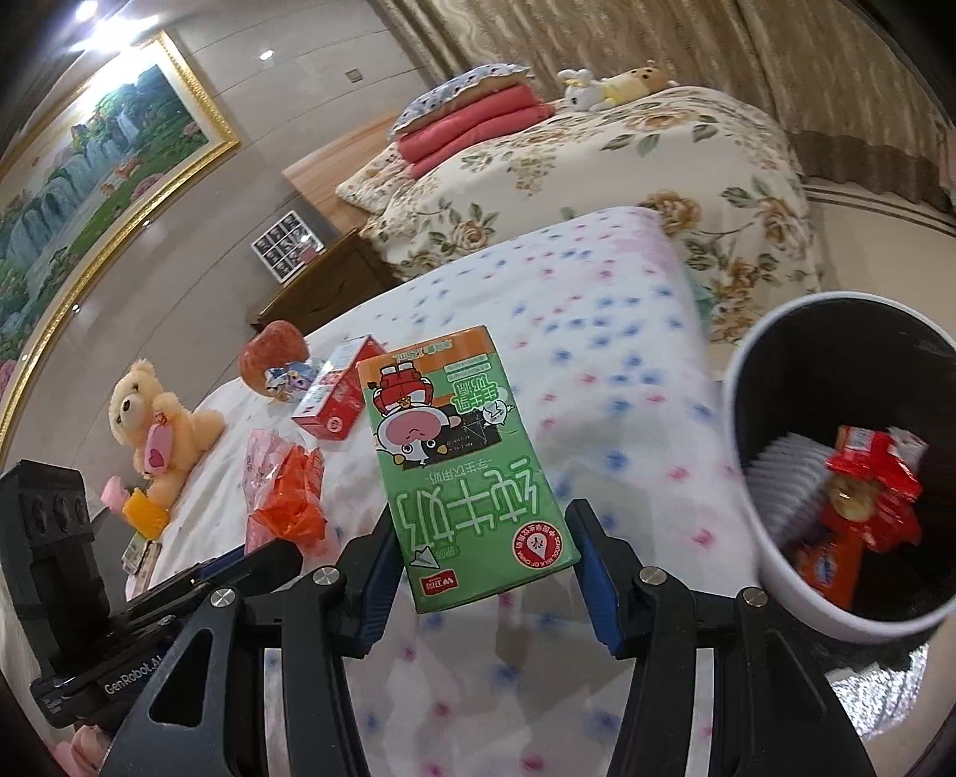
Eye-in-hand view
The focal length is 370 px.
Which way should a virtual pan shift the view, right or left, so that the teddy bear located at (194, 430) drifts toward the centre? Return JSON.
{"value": "left"}
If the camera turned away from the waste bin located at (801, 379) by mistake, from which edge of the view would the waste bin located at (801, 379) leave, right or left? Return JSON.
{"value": "right"}
